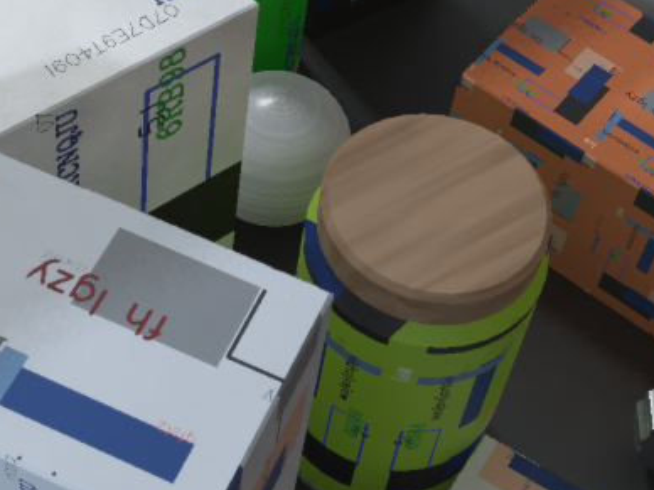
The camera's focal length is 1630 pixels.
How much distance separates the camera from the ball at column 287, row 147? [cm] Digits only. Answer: 56.5
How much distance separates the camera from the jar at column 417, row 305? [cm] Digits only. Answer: 44.1
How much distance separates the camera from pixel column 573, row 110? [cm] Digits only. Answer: 56.7
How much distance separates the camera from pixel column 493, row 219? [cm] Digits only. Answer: 45.5
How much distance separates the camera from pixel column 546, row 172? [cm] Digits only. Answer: 57.6
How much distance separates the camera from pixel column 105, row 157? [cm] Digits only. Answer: 44.1
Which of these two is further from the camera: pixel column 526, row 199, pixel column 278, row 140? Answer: pixel column 278, row 140
